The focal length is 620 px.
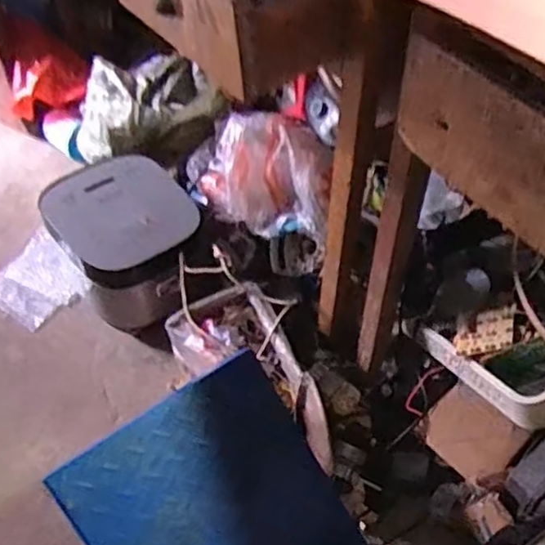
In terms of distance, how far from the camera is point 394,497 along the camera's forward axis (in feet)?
3.395

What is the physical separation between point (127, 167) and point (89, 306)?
0.327 meters

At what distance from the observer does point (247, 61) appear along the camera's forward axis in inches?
30.76

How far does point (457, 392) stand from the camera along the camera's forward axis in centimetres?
101.6

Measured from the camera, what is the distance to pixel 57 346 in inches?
51.48

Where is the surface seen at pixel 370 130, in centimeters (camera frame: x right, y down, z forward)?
(14.0, -19.2, 91.0)

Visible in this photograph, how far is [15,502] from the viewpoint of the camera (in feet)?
3.537

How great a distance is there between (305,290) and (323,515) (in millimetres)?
593

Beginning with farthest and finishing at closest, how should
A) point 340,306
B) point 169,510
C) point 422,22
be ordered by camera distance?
point 340,306 > point 169,510 > point 422,22

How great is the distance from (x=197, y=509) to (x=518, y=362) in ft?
1.725

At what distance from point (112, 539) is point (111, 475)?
8.3 cm

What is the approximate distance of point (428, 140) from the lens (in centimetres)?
73.0

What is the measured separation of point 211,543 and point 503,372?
0.511 m

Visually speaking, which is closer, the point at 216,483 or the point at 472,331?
the point at 216,483

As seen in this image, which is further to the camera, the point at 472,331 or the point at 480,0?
the point at 472,331

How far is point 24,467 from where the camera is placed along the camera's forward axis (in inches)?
43.98

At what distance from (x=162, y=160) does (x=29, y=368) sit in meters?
0.553

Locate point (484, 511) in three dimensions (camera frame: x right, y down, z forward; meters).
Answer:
(0.335, 0.378, 0.913)

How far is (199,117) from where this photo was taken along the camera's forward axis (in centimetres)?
146.3

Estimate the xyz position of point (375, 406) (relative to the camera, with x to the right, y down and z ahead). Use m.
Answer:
(0.201, 0.263, 1.166)

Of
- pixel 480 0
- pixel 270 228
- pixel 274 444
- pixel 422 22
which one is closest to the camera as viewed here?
pixel 480 0

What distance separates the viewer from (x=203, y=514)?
84.1 centimetres

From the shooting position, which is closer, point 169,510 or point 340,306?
point 169,510
